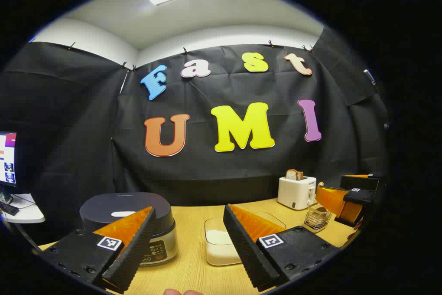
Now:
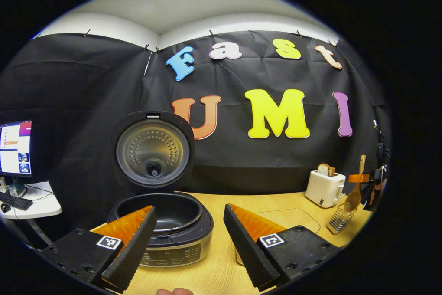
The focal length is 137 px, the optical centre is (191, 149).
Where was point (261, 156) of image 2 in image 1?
[228, 168]
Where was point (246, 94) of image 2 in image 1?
[212, 111]
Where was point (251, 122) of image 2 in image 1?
[216, 137]
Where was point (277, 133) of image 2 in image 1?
[242, 146]
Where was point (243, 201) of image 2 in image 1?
[215, 210]
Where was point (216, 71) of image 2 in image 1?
[185, 89]
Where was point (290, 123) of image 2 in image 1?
[254, 135]
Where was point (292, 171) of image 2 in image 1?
[259, 179]
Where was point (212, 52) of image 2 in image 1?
[183, 70]
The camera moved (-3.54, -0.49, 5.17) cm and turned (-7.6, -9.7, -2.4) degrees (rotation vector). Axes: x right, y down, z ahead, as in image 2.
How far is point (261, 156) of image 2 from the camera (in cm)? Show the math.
Same point in image 1: (228, 168)
Lens distortion: too large to triangulate
Estimated depth: about 60.1 cm
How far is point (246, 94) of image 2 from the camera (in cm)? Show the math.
Same point in image 1: (212, 111)
Lens distortion: too large to triangulate
Estimated depth: about 61.7 cm
